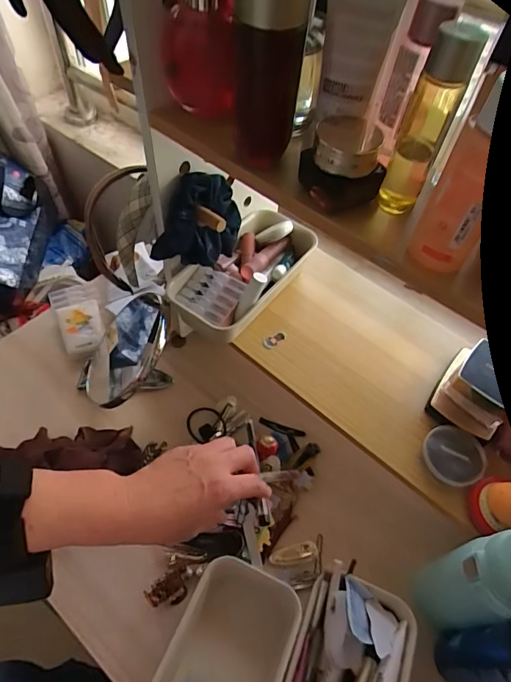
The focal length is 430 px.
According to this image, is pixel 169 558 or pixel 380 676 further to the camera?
pixel 169 558

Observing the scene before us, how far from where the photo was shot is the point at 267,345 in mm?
512

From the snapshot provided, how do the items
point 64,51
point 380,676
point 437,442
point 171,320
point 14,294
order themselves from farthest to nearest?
point 64,51, point 14,294, point 171,320, point 437,442, point 380,676

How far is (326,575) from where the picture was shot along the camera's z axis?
413 millimetres

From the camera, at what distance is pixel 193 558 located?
45.0 cm

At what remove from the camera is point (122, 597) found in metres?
0.441

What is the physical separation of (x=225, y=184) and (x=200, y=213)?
68 mm

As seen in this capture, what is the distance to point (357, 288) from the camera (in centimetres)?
60.5

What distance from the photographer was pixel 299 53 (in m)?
0.261

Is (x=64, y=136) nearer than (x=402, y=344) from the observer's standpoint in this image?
No

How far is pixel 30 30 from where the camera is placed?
85.9cm

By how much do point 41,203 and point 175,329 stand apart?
18.34 inches

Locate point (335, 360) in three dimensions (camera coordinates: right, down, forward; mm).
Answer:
(96, 23, 518)

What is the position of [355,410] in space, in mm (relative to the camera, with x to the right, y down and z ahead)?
(112, 78, 481)

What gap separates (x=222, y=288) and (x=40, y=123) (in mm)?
689

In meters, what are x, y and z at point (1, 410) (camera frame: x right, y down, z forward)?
(-0.330, 0.090, 0.557)

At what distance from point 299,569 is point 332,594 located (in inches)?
2.49

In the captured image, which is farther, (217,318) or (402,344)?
(402,344)

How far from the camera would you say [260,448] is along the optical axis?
1.719 ft

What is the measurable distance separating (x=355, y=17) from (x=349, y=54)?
0.063 feet

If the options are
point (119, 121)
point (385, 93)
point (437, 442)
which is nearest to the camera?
point (385, 93)

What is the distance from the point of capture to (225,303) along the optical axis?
495 mm

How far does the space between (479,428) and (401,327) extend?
0.534ft
